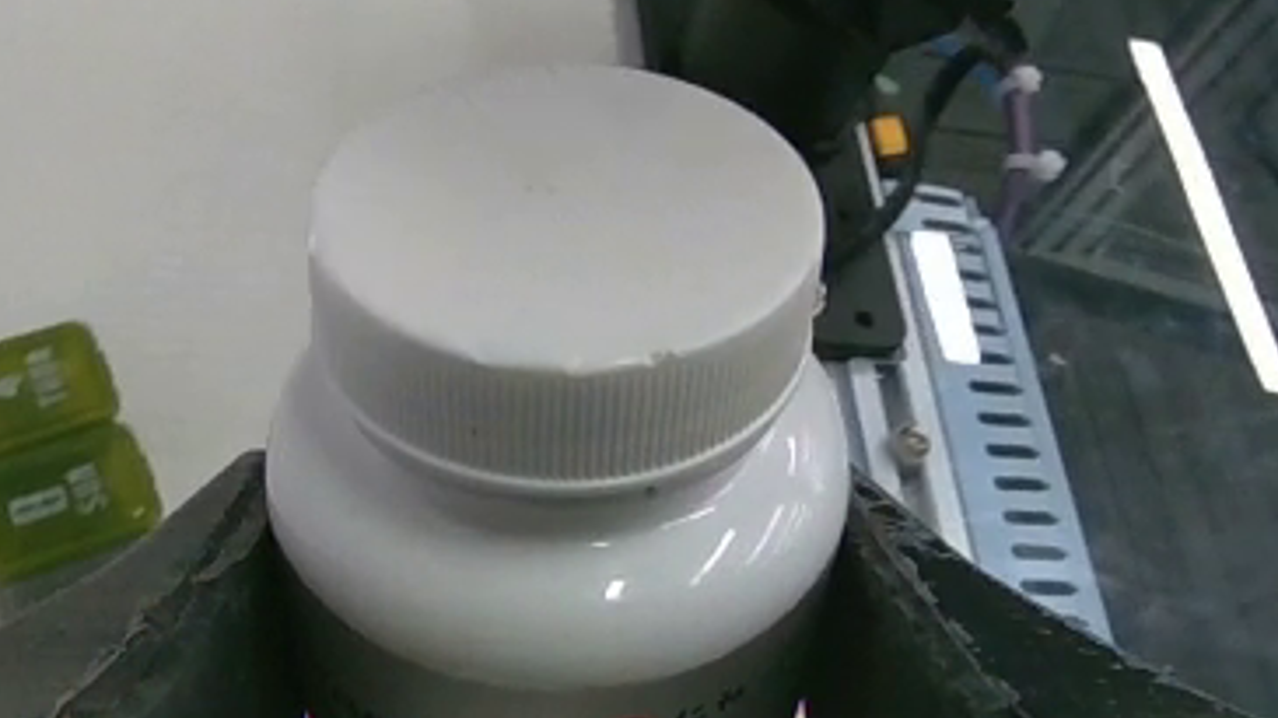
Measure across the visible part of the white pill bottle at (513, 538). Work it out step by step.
Real span ≈ 4.5 cm
Edges: (294, 562), (844, 504)
Span in pixels = √((844 − 294)² + (562 − 504)²) = 553 px
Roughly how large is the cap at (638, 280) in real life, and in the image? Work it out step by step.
Real span ≈ 3.5 cm
Edges: (313, 280), (817, 280)
Span in pixels = 817 − 313 = 504 px
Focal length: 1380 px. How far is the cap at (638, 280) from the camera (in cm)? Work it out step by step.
Distance = focal length × real span / span in pixels = 1380 × 3.5 / 504 = 9.6 cm
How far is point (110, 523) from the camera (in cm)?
30.7
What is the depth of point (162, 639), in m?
0.09
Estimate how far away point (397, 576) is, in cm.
10.3
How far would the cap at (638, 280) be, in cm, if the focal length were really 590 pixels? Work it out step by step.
Distance = focal length × real span / span in pixels = 590 × 3.5 / 504 = 4.1 cm
